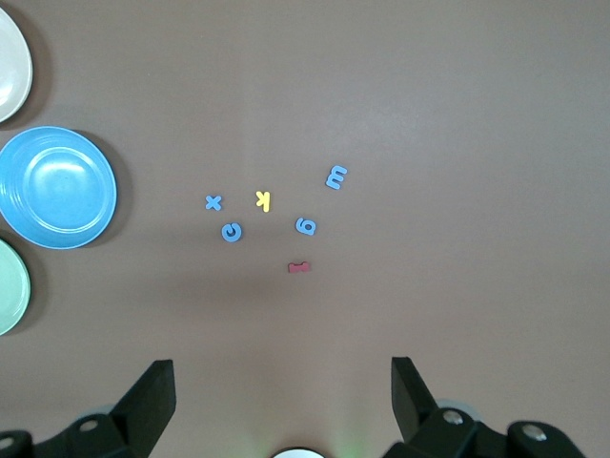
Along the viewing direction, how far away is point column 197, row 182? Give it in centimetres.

61.5 centimetres

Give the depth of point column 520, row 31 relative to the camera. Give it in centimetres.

57.6 centimetres

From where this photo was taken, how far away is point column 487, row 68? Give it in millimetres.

585 millimetres

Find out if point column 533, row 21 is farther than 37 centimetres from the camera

yes

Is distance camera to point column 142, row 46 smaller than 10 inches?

no

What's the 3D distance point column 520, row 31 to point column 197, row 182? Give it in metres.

0.571 metres

